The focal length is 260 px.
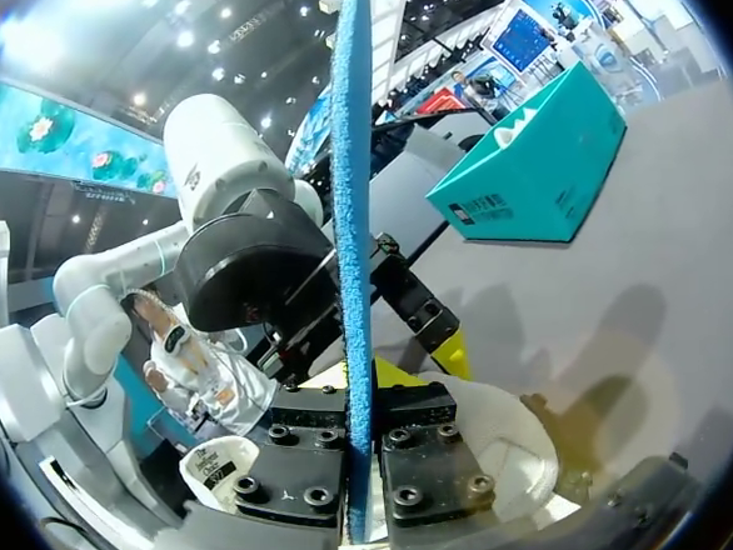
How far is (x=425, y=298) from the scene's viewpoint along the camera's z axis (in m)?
0.14

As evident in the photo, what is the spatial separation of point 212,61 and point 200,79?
0.41 meters

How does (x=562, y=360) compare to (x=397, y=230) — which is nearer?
(x=562, y=360)

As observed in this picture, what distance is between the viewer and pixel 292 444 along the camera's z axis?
0.06 metres

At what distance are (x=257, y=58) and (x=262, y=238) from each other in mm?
5987

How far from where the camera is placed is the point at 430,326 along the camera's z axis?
0.448 feet

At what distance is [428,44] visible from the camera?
15.959ft

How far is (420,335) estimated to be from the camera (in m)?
0.14

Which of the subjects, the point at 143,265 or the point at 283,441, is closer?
the point at 283,441

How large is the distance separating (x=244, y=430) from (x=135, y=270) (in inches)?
38.65

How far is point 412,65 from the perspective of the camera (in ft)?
16.66

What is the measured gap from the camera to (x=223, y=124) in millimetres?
186

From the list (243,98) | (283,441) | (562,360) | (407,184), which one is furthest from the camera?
(243,98)

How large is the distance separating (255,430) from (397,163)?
8.148ft

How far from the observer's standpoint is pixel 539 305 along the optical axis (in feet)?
0.78

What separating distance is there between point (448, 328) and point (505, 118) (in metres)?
0.61

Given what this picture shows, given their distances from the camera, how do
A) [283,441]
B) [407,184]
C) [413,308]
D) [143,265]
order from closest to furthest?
[283,441] < [413,308] < [143,265] < [407,184]

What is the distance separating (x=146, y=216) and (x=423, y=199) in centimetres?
539.9

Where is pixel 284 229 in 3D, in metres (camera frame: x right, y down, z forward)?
(-0.046, -0.025, 0.142)

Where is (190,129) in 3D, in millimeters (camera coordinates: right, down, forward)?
(-167, -137, 183)

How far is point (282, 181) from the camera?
0.20 metres

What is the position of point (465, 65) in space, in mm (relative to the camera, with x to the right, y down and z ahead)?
(2501, -5160, 4715)

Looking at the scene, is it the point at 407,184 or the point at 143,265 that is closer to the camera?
the point at 143,265
